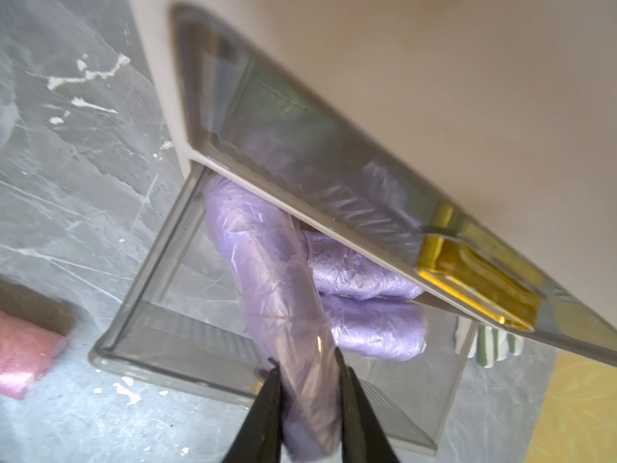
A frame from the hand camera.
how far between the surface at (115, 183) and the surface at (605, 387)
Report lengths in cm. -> 86.1 centimeters
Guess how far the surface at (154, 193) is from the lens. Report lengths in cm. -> 20.2 centimeters
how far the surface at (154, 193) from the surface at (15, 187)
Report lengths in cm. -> 8.0 centimeters
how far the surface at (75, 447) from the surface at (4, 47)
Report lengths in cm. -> 26.8 centimeters
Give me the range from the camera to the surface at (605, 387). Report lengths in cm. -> 51.9 centimeters
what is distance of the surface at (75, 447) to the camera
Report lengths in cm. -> 19.3 centimeters
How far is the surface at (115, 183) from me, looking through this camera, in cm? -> 19.1 centimeters
